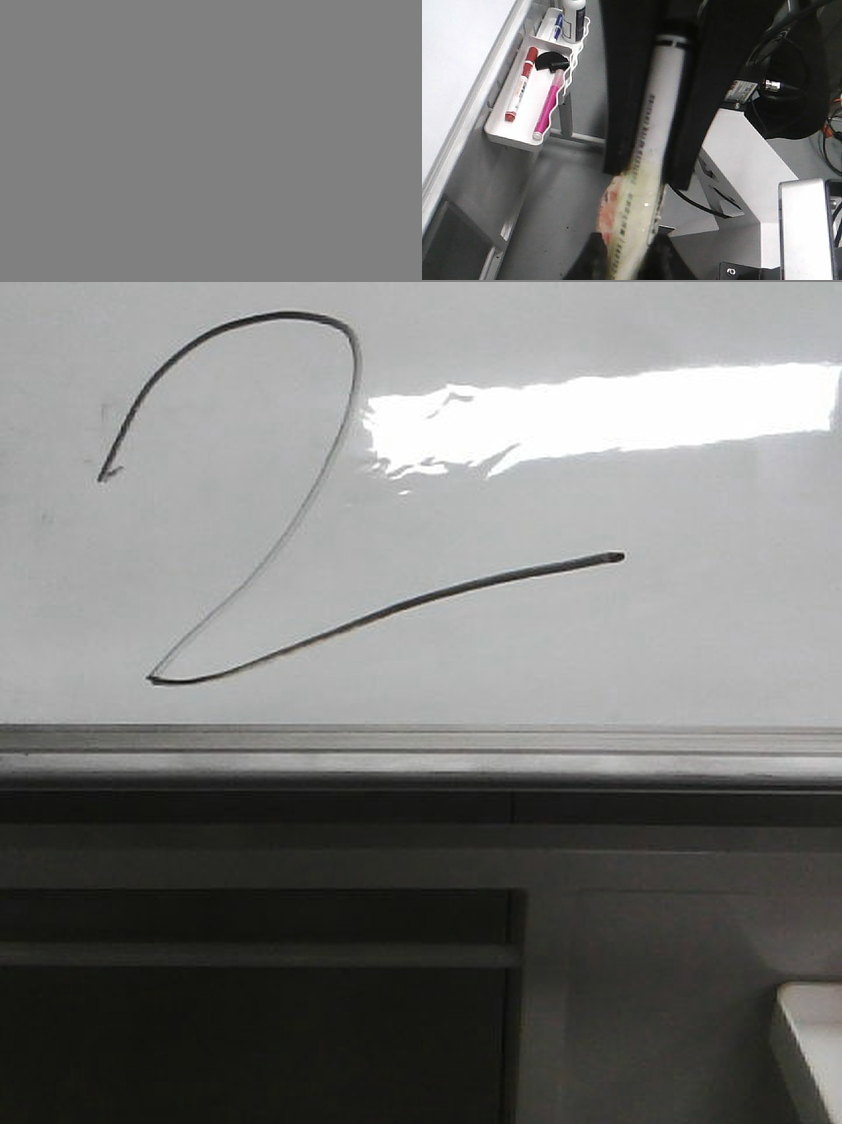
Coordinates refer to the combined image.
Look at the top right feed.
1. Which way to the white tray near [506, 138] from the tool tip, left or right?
Left.
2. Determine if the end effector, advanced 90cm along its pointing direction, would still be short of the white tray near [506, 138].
nope
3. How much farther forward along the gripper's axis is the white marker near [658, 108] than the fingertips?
The white marker near [658, 108]: 5mm.
